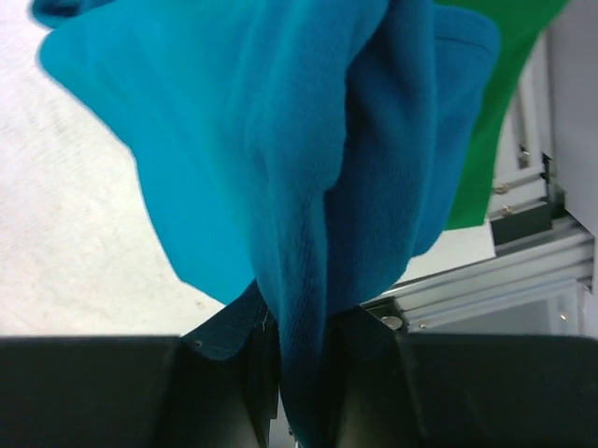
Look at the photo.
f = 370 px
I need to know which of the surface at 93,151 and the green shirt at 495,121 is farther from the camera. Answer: The surface at 93,151
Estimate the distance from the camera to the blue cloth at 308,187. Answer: 3.1 inches
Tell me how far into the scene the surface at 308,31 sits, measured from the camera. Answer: 2.9 inches
